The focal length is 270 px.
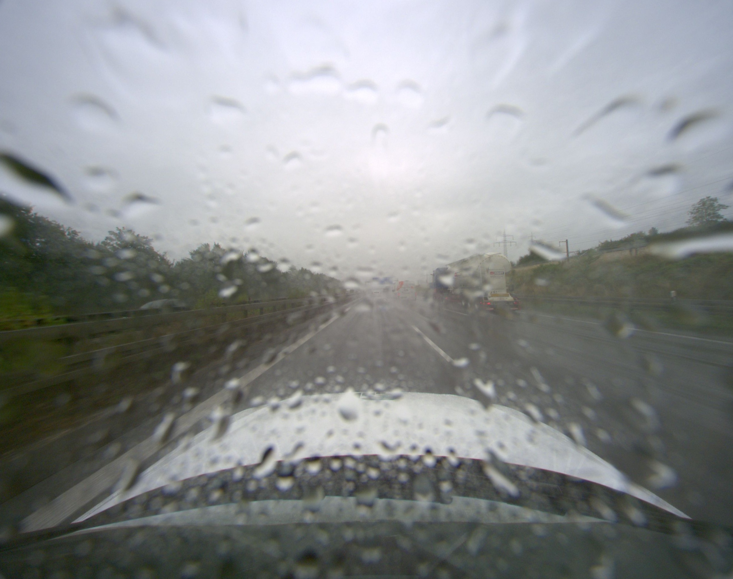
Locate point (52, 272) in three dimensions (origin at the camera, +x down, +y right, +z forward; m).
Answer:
(-1.38, -29.25, 25.13)

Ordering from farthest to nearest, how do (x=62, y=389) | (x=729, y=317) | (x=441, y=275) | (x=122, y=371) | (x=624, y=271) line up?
1. (x=441, y=275)
2. (x=624, y=271)
3. (x=729, y=317)
4. (x=122, y=371)
5. (x=62, y=389)

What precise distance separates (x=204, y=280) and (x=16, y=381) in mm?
48344

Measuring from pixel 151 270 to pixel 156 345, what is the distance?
36.6 m

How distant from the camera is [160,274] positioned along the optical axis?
113 feet

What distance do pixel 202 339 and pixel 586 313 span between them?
61.0 feet

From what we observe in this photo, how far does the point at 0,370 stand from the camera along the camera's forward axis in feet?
9.85

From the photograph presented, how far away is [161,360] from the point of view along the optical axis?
5.75 meters

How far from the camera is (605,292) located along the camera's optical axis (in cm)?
1899

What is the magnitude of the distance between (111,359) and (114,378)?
41.1 inches

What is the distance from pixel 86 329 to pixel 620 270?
28263 millimetres

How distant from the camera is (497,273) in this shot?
644 inches

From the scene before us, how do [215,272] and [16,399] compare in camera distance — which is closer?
[16,399]

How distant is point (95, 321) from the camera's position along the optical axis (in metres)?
4.01

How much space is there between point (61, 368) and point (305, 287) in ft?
47.3

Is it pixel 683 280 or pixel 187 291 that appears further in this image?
pixel 187 291

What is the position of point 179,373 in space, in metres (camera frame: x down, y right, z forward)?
(1.62, -3.67, 5.23)

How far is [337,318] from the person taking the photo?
15234 millimetres

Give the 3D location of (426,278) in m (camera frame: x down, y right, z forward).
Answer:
(-2.17, 12.96, 65.06)

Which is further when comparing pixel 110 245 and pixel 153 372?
pixel 110 245

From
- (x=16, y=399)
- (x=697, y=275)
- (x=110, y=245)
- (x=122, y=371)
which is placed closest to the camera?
(x=16, y=399)

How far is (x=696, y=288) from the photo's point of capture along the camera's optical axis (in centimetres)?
1393

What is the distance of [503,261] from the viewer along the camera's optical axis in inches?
641
